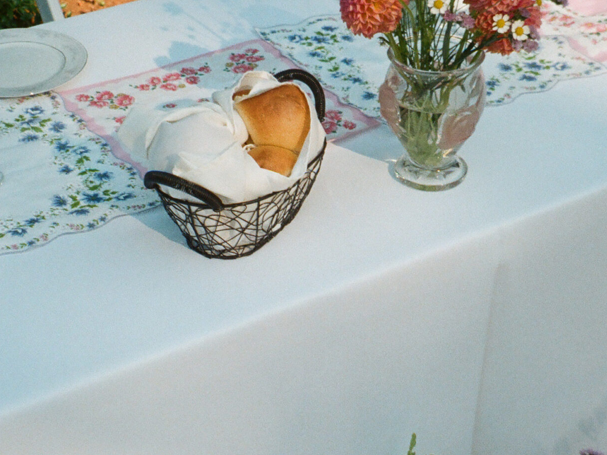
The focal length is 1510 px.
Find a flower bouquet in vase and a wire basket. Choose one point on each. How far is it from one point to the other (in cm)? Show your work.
Flower bouquet in vase: at (441, 19), depth ≈ 186.1 cm
Wire basket: at (239, 217), depth ≈ 178.8 cm
Offset across the image ≈ 35.0 cm
Depth offset = 186.1 - 178.8 = 7.3 cm
Straight-line distance = sqrt(offset across the image^2 + depth offset^2) = sqrt(35.0^2 + 7.3^2) = 35.8 cm
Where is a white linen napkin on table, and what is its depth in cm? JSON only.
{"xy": [213, 140], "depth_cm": 179.0}
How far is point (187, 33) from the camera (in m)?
2.323
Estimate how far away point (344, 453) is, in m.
1.975
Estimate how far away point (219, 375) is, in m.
1.787
